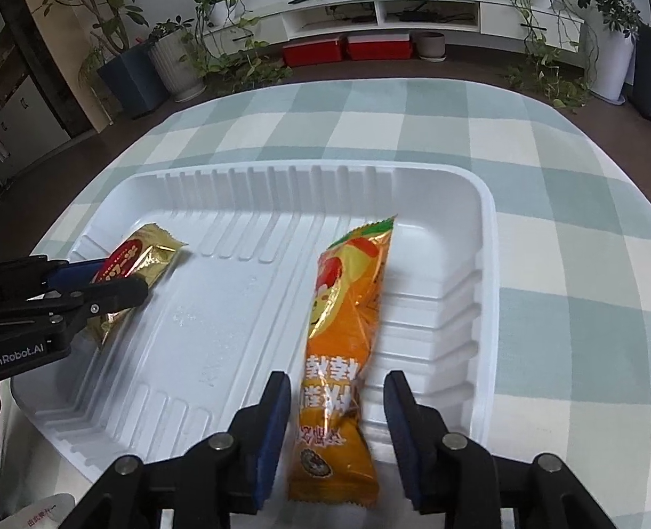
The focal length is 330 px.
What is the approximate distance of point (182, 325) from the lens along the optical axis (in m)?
0.163

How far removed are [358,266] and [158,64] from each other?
2309 millimetres

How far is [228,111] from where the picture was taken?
1.017 feet

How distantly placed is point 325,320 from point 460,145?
167 millimetres

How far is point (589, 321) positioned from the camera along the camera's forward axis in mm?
117

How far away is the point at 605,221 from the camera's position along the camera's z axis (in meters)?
0.146

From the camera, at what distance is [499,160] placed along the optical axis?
19.1 cm

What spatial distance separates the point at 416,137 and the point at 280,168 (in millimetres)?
105

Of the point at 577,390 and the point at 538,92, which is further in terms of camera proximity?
the point at 538,92

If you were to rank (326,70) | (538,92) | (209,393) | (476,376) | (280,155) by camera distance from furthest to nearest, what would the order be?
(326,70) > (538,92) > (280,155) > (209,393) > (476,376)

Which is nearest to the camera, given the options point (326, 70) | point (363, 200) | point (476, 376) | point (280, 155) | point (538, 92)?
point (476, 376)

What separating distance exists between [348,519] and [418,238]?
0.445 ft

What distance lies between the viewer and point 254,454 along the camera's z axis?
0.228 ft

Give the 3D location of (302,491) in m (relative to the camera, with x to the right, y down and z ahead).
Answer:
(-0.009, 0.076, 0.090)

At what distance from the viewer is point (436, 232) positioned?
163 mm

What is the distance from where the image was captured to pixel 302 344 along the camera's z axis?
14.3cm

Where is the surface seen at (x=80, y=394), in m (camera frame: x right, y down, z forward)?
(-0.154, 0.075, 0.149)

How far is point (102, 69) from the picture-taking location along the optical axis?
1.607 metres

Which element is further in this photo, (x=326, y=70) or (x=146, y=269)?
(x=326, y=70)

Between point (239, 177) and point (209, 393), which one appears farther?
point (239, 177)

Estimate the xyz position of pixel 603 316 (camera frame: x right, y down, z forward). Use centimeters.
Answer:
(13.7, 2.2, 11.7)

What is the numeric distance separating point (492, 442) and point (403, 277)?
86mm
